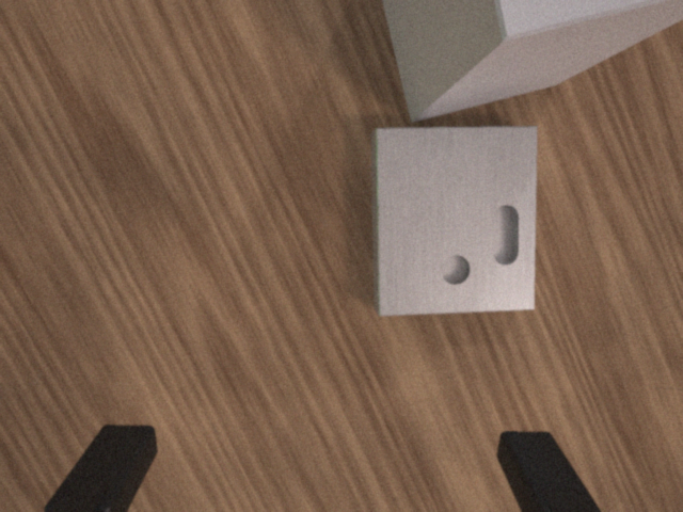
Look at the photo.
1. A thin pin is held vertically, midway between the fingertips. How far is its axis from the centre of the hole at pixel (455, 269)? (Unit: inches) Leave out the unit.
2.3
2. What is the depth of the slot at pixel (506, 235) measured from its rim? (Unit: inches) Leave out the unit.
0.2
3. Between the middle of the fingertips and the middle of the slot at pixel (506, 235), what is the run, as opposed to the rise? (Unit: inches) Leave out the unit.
3.2
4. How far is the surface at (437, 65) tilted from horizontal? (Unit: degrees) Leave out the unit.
90
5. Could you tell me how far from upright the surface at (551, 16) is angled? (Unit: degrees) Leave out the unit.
90
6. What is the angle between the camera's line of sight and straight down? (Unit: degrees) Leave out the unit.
7
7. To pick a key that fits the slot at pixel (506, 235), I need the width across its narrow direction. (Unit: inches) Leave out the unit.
0.4
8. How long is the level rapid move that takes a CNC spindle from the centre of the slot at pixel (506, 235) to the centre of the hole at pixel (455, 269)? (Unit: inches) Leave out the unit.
0.9
